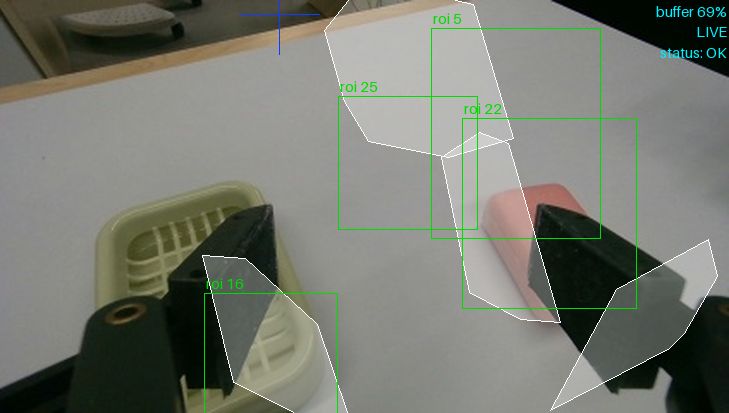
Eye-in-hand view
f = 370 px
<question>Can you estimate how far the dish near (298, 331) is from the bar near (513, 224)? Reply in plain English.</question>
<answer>0.130 meters or so.</answer>
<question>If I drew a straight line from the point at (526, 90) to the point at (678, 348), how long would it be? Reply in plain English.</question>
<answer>I'd say 0.334 meters.</answer>
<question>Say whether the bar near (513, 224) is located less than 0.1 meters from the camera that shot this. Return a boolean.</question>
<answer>False</answer>
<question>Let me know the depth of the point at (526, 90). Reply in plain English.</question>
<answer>0.352 meters, roughly.</answer>
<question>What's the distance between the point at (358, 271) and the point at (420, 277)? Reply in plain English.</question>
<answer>Somewhere around 0.036 meters.</answer>
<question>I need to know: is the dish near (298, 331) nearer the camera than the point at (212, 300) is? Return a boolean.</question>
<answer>False</answer>
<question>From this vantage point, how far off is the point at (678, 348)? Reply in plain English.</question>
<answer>The point at (678, 348) sits about 0.063 meters away.</answer>
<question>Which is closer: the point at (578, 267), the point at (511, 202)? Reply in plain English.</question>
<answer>It's the point at (578, 267).</answer>
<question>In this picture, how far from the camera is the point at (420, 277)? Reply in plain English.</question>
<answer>About 0.214 meters from the camera.</answer>
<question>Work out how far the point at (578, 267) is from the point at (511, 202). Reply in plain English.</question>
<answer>Roughly 0.143 meters in a straight line.</answer>
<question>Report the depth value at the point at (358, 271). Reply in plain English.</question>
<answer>It's roughly 0.216 meters from the lens.</answer>
